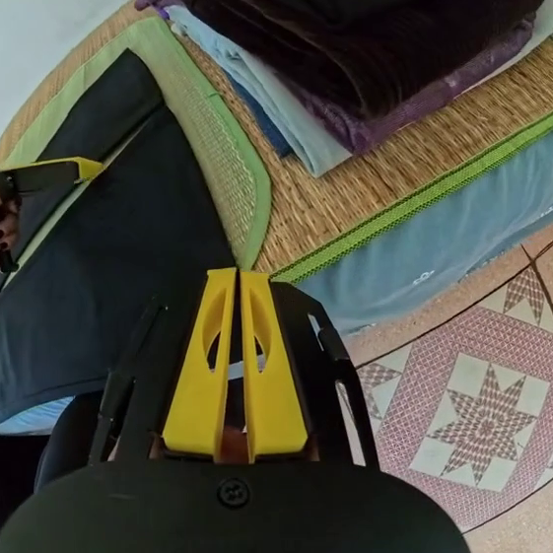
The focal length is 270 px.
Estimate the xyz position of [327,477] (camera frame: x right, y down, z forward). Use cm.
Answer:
(1.2, 4.1, 4.8)

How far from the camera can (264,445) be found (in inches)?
2.29

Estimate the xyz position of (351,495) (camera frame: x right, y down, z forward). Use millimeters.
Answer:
(17, 44, 45)

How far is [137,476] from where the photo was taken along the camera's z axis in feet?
0.137

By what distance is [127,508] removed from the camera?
36mm

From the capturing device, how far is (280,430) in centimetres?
6.2

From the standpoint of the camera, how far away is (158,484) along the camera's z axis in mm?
42

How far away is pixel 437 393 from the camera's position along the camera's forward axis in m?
0.637

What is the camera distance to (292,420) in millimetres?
64

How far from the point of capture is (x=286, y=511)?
0.136 ft

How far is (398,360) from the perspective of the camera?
0.684 m

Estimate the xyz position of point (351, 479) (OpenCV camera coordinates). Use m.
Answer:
(0.017, 0.042, 0.048)
